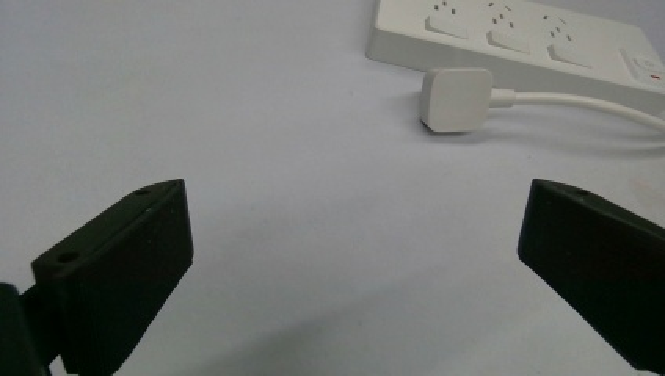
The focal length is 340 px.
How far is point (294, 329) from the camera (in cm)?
13.8
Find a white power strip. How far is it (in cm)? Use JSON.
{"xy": [551, 49], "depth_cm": 23.4}
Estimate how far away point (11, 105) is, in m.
0.174
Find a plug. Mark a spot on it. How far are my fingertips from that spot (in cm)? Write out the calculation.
Where the fingertips would meet: at (363, 194), depth ≈ 11.2 cm
Plug: at (455, 94), depth ≈ 19.3 cm
Ahead = object depth - fingertip depth = 19.3 - 11.2 = 8.1 cm
Right of the fingertips ≈ 6.0 cm
Down from the fingertips ≈ -5.5 cm
Straight-line distance = √(ahead² + right² + down²) = √(8.1² + 6.0² + (-5.5)²) = 11.5 cm
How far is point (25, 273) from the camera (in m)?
0.133
